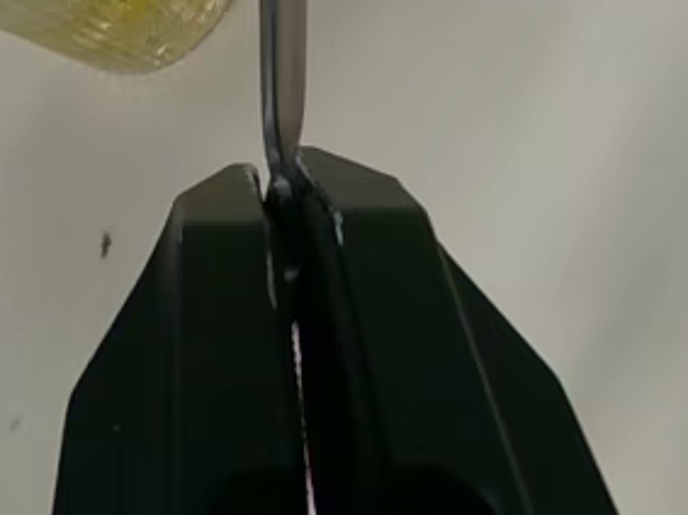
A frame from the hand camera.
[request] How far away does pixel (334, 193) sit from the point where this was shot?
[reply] about 3.2 inches
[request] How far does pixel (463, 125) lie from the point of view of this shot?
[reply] about 10.1 inches
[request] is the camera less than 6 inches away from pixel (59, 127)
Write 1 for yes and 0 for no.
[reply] 0
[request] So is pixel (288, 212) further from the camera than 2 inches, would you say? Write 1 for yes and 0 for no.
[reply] 1
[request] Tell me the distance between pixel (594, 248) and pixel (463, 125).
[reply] about 1.7 inches
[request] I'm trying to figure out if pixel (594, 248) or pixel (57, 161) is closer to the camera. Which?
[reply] pixel (594, 248)
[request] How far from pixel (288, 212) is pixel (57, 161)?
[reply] about 8.6 inches
